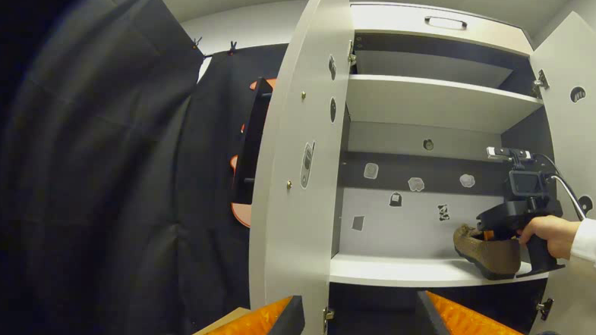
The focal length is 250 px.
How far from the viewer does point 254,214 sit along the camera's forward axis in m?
0.17

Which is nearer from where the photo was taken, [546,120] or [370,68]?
[546,120]

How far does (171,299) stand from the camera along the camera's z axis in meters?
0.75

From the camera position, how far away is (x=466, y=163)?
555mm

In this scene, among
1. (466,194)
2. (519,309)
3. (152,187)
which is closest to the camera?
(519,309)

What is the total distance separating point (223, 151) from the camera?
1.01 metres

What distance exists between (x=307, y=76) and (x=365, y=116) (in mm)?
457

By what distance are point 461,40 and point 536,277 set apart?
626 mm

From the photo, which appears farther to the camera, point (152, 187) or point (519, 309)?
point (152, 187)

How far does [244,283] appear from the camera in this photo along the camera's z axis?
0.89 metres

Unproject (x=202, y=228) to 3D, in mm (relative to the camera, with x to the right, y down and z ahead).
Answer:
(-408, 269, 927)

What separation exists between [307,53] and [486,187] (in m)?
0.62

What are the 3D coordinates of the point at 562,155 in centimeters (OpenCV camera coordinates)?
(49.0, -4.5, 25.2)

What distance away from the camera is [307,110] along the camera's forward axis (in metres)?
0.25

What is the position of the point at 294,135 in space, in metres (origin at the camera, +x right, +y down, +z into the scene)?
(-0.003, -0.033, 0.217)

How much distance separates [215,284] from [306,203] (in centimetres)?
89.7

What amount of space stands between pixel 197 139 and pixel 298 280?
2.996ft

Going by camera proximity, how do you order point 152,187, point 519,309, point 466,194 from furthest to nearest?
point 152,187 > point 466,194 > point 519,309

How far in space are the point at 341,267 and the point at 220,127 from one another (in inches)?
33.22

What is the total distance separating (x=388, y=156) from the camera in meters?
0.62

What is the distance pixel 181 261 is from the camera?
0.85m

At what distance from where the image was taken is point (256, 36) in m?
1.15
